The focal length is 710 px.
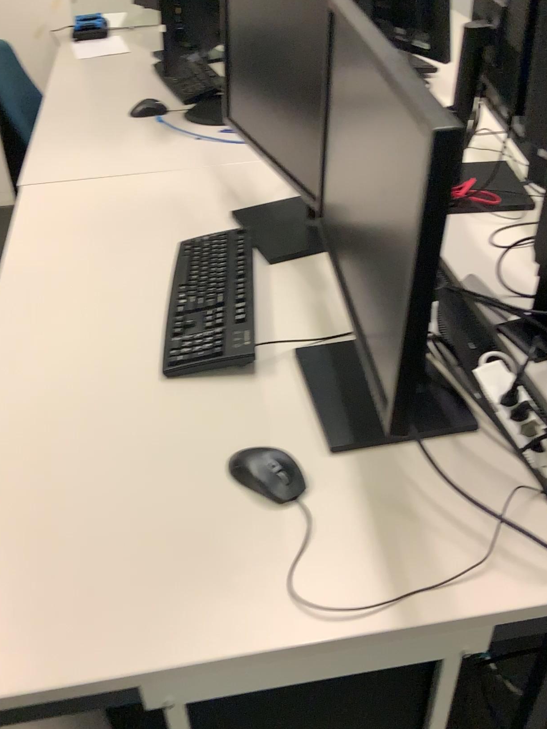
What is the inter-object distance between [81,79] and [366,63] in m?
2.14

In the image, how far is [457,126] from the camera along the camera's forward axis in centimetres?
61

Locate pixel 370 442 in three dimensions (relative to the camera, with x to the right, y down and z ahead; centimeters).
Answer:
(12, 10, 89)

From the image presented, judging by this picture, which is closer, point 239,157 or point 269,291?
point 269,291

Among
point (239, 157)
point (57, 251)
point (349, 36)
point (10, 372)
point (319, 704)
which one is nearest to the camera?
point (349, 36)

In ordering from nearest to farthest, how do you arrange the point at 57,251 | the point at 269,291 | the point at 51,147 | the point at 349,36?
the point at 349,36, the point at 269,291, the point at 57,251, the point at 51,147

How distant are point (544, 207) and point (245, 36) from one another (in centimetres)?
75

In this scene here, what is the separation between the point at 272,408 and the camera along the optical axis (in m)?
1.11

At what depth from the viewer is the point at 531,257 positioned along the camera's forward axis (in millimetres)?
1429

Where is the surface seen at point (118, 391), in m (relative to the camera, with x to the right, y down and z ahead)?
(-0.25, 0.04, 1.16)

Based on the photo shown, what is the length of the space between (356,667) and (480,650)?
17 centimetres

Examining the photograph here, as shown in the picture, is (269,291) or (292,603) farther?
(269,291)

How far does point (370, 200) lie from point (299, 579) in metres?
0.45

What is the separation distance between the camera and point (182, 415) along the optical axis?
1.10 m

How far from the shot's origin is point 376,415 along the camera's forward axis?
0.85 meters

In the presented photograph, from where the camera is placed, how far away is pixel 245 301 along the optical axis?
128cm

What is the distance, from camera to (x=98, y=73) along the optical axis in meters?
2.72

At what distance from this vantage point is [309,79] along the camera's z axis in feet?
3.89

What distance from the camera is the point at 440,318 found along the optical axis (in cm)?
131

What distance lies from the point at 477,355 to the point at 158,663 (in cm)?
71

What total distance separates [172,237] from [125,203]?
228mm

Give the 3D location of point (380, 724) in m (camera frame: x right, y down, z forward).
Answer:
(0.16, 0.54, 1.06)

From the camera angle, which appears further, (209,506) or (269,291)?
(269,291)
